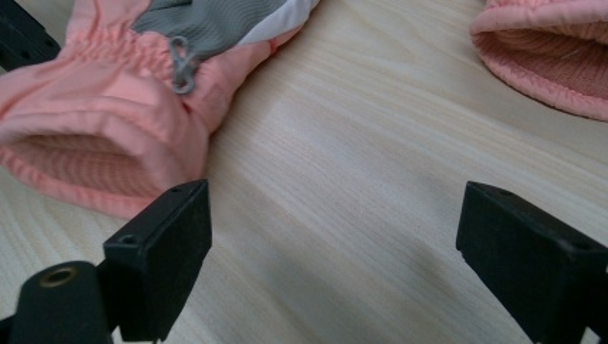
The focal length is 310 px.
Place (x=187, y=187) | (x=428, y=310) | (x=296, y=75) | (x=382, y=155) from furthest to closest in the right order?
(x=296, y=75)
(x=382, y=155)
(x=428, y=310)
(x=187, y=187)

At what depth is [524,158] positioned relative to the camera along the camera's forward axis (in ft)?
0.430

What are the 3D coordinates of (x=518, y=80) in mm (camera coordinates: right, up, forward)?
(100, 42, 144)

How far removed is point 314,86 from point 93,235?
12.3cm

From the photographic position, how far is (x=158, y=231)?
0.067 meters

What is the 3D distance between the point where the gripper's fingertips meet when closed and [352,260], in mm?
30

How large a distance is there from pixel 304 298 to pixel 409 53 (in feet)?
0.437

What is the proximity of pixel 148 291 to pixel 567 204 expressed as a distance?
146 mm

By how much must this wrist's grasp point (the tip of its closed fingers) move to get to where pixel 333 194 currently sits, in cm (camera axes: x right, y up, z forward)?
(0.4, -0.3, 2.0)

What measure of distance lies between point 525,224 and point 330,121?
98mm

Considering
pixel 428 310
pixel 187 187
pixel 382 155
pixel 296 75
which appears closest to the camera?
pixel 187 187

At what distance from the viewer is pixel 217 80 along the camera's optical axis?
0.141m

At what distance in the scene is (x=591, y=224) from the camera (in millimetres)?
116

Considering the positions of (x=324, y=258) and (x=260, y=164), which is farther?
(x=260, y=164)

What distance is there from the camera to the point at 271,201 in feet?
0.439

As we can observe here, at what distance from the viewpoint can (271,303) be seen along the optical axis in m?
0.115

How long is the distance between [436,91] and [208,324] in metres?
0.144

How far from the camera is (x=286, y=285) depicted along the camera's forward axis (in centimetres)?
11.7

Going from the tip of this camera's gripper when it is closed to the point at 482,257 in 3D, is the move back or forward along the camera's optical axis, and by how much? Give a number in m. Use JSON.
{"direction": "back", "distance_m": 0.034}

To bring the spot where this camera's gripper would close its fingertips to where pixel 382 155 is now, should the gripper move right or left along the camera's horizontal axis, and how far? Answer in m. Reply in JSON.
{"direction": "right", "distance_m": 0.026}

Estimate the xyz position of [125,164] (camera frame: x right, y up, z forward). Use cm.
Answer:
(-6.9, 0.3, 12.1)

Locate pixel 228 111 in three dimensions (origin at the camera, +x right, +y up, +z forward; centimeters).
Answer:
(-3.8, 3.1, 15.9)

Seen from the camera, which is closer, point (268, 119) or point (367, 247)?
point (367, 247)

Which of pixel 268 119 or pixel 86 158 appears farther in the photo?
pixel 268 119

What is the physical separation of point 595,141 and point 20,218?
0.838 ft

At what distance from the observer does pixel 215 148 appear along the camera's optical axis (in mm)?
150

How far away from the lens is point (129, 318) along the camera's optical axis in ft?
0.208
